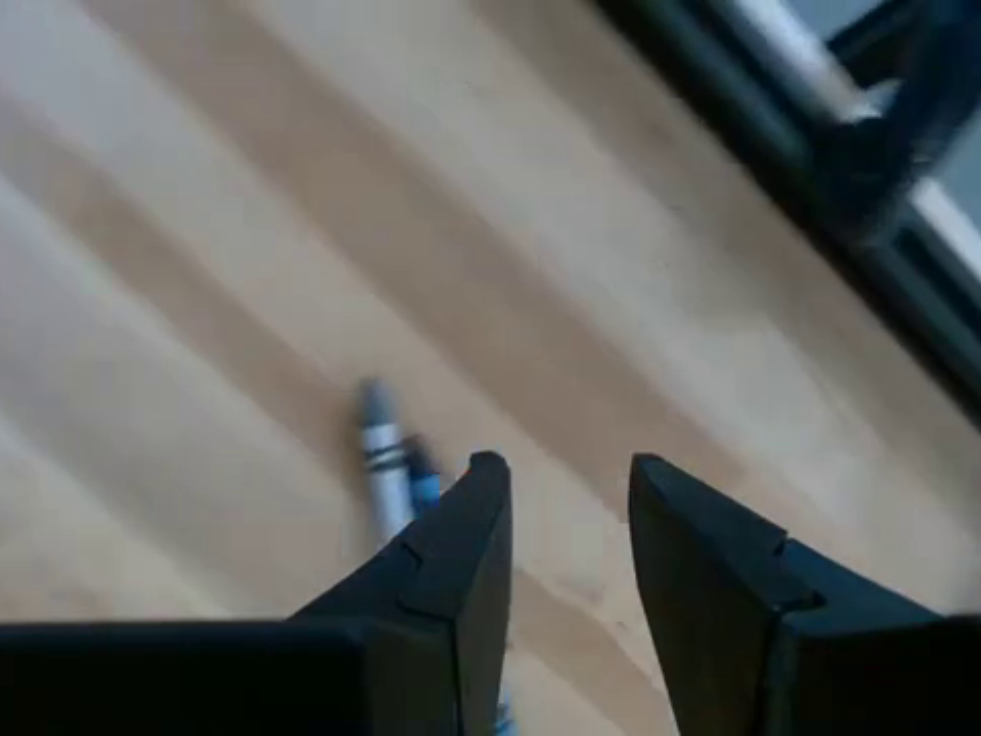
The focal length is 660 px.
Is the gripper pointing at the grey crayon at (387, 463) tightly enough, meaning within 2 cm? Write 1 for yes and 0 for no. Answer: 0
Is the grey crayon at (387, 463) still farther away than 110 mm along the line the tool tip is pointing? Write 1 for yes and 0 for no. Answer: 0
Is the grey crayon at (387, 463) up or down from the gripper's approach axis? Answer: down
